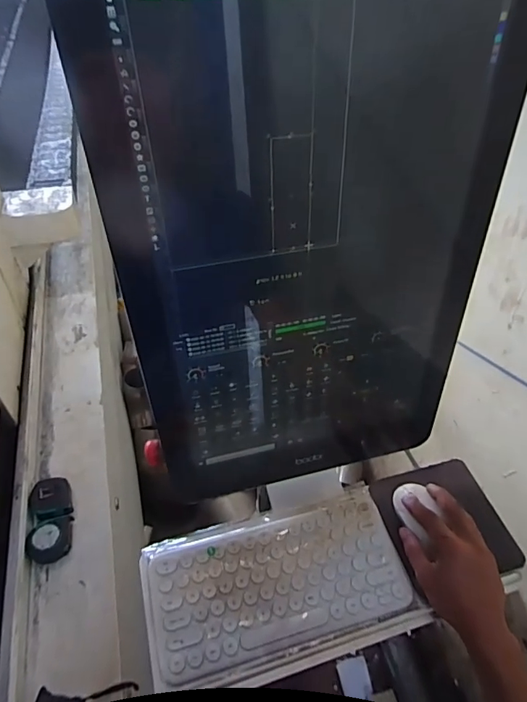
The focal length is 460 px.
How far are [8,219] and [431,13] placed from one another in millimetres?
1286

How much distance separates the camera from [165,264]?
35.9cm

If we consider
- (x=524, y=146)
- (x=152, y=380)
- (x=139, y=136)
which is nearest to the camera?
(x=139, y=136)

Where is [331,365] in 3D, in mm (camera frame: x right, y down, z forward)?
(70, 15, 474)

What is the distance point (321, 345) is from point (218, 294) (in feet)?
0.41

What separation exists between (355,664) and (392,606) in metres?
1.14

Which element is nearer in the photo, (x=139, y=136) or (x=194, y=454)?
(x=139, y=136)

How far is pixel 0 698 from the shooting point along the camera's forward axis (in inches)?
28.49

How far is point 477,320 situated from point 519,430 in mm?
229

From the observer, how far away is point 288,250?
0.38 metres

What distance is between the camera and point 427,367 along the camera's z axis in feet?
1.68

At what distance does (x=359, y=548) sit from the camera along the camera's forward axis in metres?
0.56

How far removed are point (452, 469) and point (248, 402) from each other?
0.35 metres

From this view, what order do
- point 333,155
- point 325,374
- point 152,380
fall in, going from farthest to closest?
point 325,374, point 152,380, point 333,155

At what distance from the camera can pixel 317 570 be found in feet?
1.76

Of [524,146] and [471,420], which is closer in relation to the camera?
[524,146]

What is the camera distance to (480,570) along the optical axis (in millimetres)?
493

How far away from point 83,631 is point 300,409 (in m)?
0.61

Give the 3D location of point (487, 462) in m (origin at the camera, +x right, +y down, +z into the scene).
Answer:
(0.485, 0.242, 1.001)

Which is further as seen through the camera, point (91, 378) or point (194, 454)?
point (91, 378)

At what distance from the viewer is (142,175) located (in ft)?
1.04

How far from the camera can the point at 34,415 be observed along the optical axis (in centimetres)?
106.6

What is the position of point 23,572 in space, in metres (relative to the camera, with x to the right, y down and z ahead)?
(-0.433, 0.399, 0.830)
